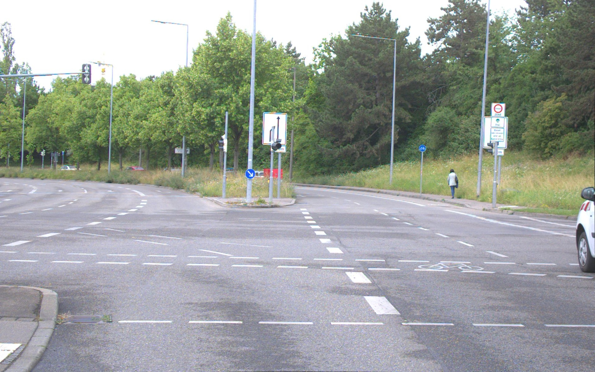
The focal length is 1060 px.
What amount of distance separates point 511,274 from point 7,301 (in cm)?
782

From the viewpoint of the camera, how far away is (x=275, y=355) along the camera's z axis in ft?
28.4

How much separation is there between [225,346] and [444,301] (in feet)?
12.7

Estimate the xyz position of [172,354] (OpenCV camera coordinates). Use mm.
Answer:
(-1000, 1394, 8661)

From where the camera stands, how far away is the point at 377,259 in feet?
59.6

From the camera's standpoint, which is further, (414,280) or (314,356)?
(414,280)

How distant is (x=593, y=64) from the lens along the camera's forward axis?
2772 inches

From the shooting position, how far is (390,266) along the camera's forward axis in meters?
16.7

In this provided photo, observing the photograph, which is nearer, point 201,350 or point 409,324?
point 201,350

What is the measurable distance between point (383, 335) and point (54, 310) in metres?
3.28

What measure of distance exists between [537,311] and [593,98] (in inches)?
2396

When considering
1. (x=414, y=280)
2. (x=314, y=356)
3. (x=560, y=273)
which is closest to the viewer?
(x=314, y=356)

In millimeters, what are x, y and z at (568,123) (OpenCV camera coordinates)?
(18331, -3946, 71410)

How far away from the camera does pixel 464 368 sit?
8.11 metres

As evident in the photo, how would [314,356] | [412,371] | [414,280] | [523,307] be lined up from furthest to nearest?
[414,280], [523,307], [314,356], [412,371]

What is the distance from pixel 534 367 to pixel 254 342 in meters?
2.43

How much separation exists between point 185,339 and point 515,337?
298 centimetres

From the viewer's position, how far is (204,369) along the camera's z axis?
8.08 metres

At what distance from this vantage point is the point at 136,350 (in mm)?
8750

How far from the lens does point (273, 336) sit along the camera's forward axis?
959cm

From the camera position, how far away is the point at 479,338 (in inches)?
378

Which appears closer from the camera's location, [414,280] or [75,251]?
[414,280]

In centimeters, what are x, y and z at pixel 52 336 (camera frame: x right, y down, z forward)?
(-213, 135, 934)
